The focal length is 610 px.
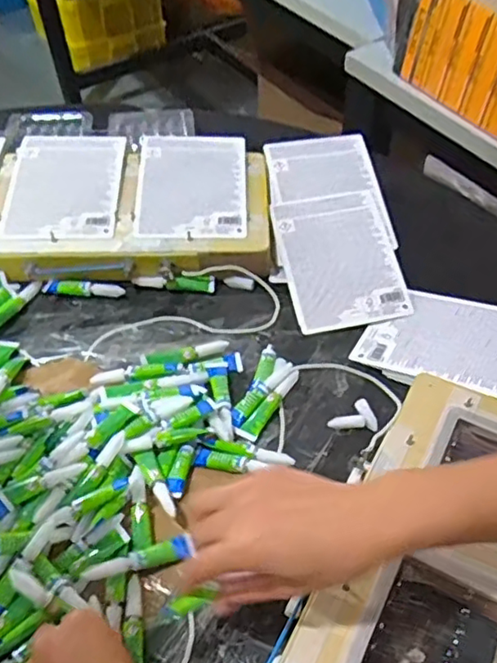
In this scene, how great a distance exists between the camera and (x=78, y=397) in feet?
1.744

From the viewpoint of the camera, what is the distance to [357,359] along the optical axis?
1.919 ft

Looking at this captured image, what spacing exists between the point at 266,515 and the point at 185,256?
367mm

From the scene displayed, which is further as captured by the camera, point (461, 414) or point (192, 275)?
point (192, 275)

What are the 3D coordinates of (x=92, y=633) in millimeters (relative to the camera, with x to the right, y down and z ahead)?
(-89, 174, 324)

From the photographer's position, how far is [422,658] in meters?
0.392

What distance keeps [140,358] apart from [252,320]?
11.7 cm

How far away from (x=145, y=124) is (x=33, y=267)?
0.905 ft

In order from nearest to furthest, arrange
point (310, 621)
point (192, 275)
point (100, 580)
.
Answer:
1. point (310, 621)
2. point (100, 580)
3. point (192, 275)

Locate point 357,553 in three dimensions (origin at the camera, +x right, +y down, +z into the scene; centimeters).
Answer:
(6.1, 12.6, 32.3)

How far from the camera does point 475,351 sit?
0.561 meters

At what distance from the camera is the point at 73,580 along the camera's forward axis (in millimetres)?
421

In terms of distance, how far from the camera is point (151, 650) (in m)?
0.400

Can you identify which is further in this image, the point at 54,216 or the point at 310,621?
the point at 54,216

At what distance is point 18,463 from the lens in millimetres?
481

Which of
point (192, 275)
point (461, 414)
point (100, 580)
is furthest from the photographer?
point (192, 275)

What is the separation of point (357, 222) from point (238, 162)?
0.150 m

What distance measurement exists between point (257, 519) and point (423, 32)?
0.767 meters

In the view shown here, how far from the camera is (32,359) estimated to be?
0.591 meters

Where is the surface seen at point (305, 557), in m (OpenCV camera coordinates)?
(0.032, 0.128, 0.321)

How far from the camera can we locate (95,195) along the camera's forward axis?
693 millimetres

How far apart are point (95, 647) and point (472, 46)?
2.657 ft

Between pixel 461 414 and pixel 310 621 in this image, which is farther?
pixel 461 414
